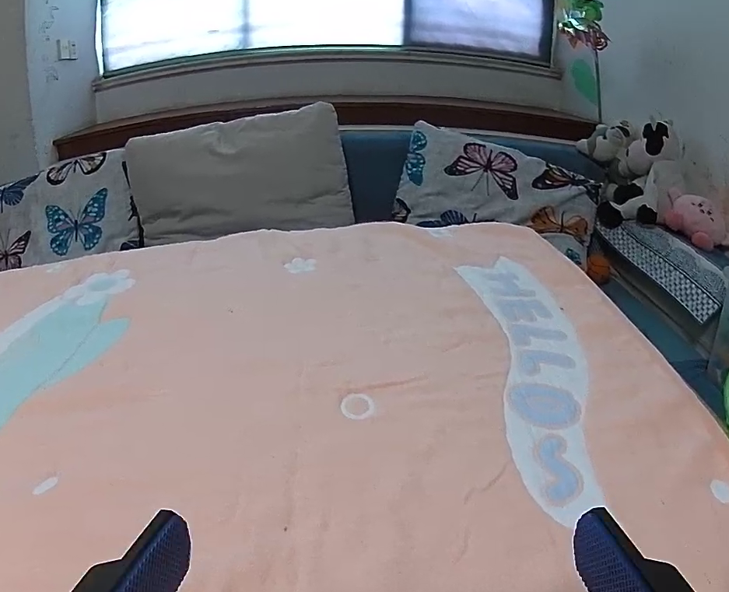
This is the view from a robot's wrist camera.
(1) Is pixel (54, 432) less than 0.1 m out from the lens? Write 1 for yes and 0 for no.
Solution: 0
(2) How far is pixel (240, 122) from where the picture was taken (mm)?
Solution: It's roughly 1237 mm from the lens.
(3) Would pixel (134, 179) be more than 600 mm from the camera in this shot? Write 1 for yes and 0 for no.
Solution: 1
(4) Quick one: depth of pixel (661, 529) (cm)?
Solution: Its depth is about 23.0 cm.
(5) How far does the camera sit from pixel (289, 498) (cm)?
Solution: Estimated at 26.3 cm.
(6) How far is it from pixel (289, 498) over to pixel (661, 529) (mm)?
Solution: Best guess: 236 mm.
